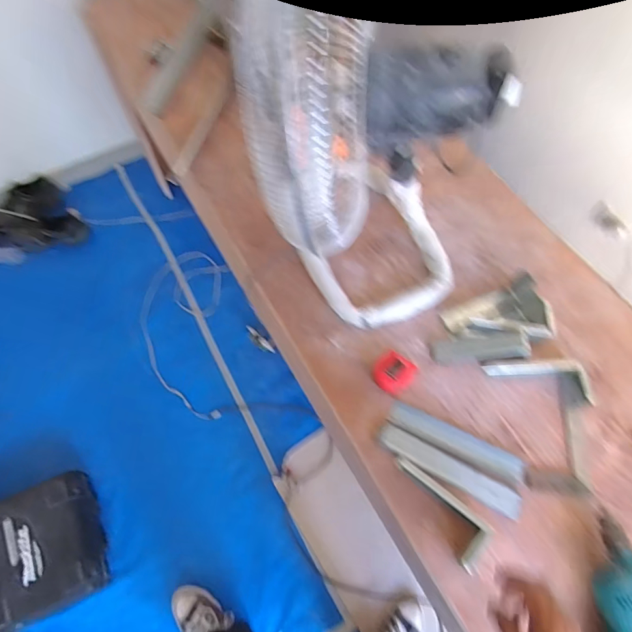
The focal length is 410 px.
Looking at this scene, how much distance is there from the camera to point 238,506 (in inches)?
50.08

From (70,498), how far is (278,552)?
0.603m

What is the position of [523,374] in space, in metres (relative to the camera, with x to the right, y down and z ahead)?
(0.361, 0.103, 0.722)

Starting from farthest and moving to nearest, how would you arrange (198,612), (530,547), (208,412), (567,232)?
(567,232) → (208,412) → (198,612) → (530,547)

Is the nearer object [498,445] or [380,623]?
[498,445]

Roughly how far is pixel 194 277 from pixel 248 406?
545mm

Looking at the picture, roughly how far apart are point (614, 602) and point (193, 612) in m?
1.011

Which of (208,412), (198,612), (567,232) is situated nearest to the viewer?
(198,612)

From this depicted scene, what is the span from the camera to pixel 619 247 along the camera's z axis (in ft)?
4.434

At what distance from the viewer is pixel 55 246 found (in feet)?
5.236

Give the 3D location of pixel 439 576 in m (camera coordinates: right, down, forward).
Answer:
(0.180, 0.381, 0.605)

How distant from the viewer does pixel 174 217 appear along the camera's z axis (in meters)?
1.677

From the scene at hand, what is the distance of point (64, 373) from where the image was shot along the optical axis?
4.734ft

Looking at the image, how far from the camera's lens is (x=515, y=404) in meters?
0.712

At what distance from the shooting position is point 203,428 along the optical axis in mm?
1366

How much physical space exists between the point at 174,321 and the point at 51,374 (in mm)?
445

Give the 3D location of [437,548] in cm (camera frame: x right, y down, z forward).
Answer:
(18.0, 34.3, 61.2)

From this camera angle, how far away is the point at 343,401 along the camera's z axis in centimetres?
71.6

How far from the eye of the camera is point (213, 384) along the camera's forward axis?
1.430 metres

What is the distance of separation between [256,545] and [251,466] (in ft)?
0.732

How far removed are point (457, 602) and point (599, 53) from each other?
1.477 m

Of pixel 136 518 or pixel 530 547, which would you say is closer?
pixel 530 547

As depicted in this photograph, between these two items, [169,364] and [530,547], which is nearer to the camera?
[530,547]
